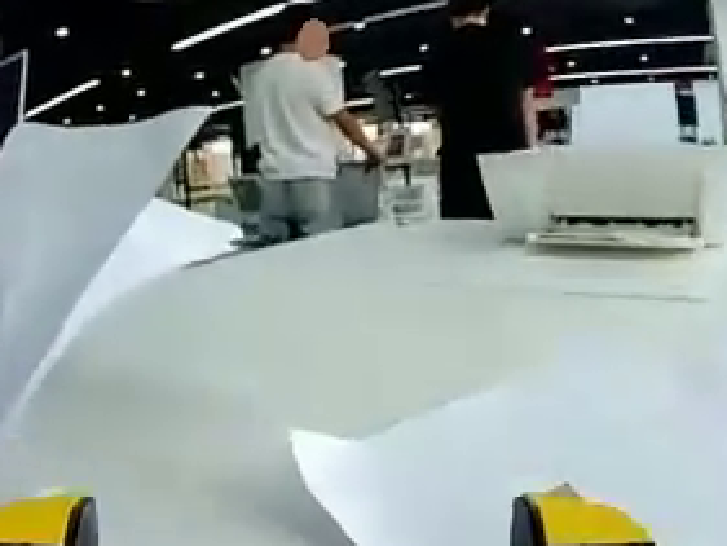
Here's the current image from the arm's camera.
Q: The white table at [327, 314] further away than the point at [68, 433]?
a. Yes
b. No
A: a.
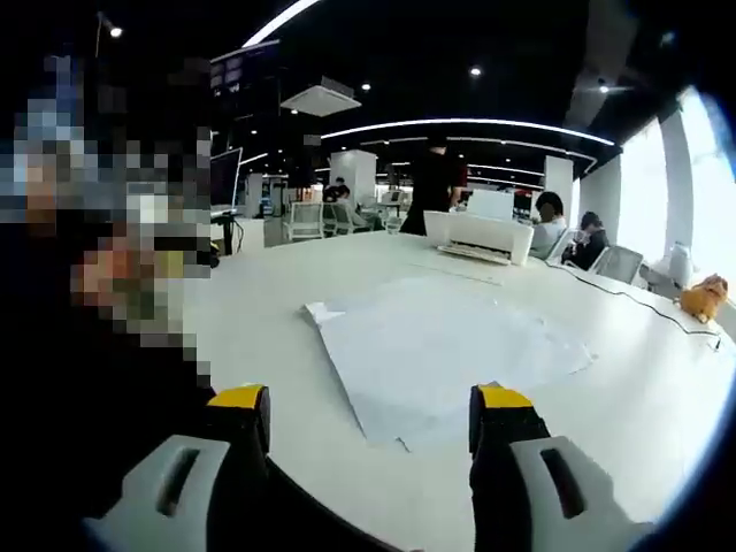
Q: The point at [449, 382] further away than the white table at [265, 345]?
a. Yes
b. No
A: b.
